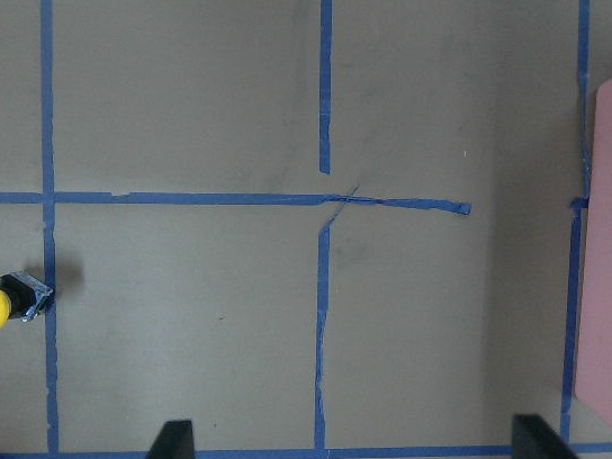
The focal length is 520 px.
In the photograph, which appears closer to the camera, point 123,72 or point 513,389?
point 123,72

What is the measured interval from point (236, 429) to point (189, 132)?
0.903ft

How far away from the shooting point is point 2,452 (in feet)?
1.549

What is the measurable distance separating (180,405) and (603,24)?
1.720 ft

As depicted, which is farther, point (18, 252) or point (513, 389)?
point (513, 389)

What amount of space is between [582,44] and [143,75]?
0.398 meters

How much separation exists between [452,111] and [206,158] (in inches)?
8.93

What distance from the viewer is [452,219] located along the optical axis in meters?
0.483

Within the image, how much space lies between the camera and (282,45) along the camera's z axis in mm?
466

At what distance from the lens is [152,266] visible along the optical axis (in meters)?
0.470

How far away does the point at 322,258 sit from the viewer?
18.82 inches

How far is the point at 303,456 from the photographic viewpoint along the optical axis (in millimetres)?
487

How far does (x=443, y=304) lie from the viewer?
487 mm

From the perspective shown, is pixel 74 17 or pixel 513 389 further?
pixel 513 389

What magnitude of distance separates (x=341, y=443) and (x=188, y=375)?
158 millimetres

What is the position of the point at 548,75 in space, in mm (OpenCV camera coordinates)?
(222, -141, 480)

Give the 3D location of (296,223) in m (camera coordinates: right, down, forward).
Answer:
(-0.009, -0.006, 0.475)

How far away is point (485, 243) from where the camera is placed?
48.6 centimetres

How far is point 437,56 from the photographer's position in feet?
1.555

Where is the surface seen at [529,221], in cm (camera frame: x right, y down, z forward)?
(20.9, -0.8, 48.7)

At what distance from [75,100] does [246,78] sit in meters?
0.150
